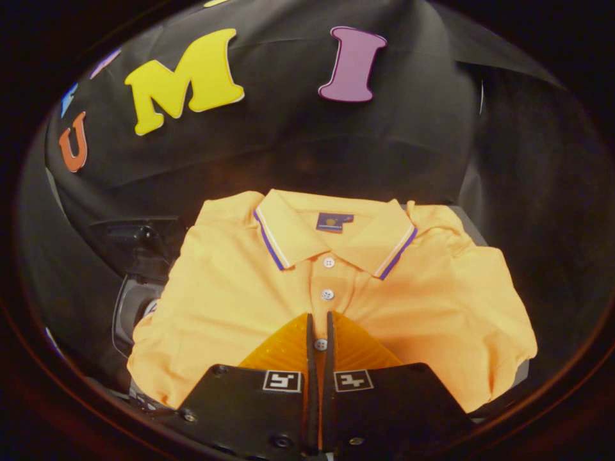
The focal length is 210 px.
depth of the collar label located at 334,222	21.2 cm
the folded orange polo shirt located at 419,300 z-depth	13.8 cm
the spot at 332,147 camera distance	53.0 cm
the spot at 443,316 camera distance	12.1 cm
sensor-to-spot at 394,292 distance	15.0 cm
